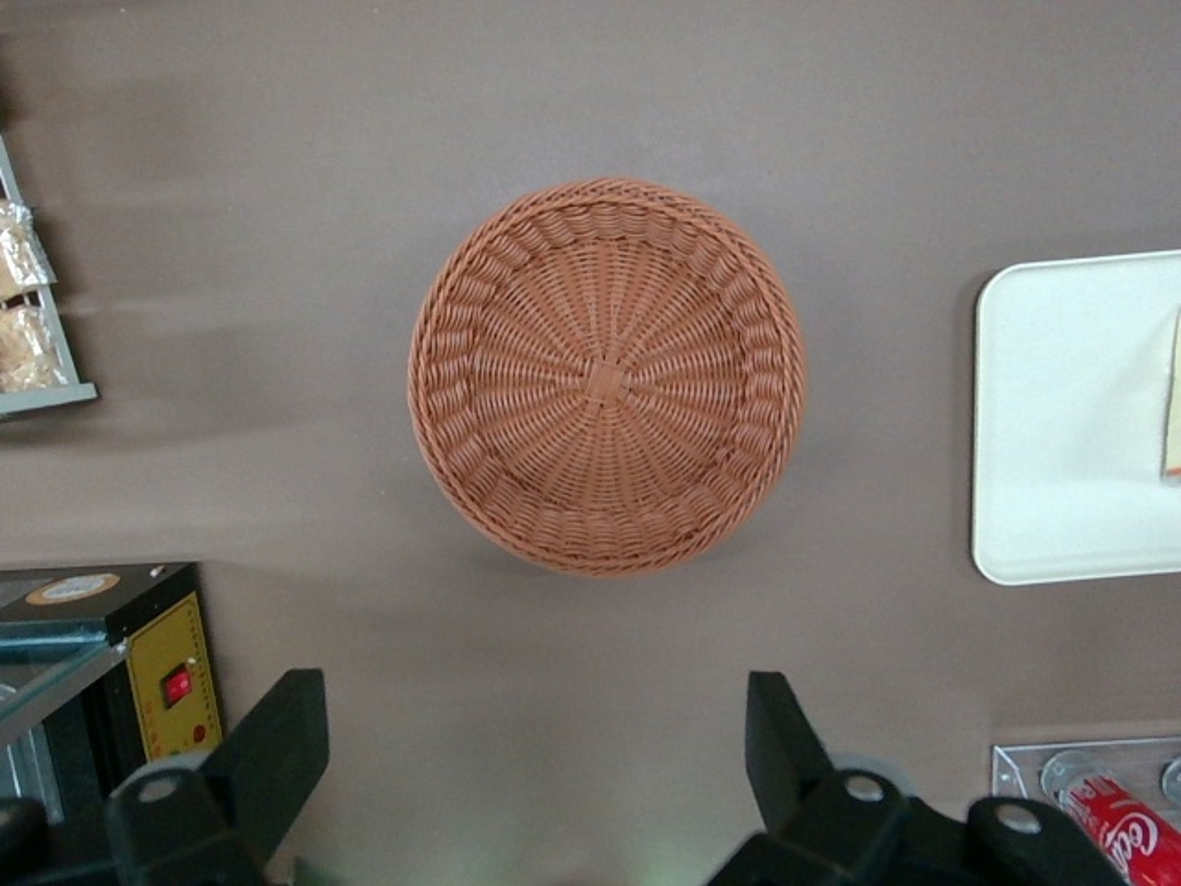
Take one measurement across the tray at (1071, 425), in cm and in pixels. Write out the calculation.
Actual span ≈ 26.7 cm
Edge pixels: (1075, 259), (1075, 580)
Apparent span = 580 − 259 = 321 px
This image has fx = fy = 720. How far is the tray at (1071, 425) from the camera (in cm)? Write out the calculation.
Distance from the camera = focal length × actual span ÷ apparent span = 720 × 26.7 ÷ 321 = 59.9 cm
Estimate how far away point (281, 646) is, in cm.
63.3
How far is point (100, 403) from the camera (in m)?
0.59
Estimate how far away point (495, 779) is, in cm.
65.6
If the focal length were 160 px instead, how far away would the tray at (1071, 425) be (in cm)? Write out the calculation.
Distance from the camera = focal length × actual span ÷ apparent span = 160 × 26.7 ÷ 321 = 13.3 cm
